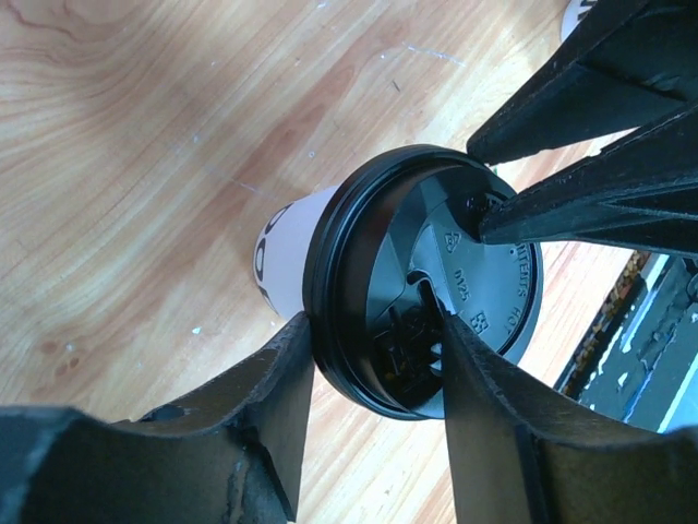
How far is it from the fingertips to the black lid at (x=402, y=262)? 2.6 centimeters from the fingertips.
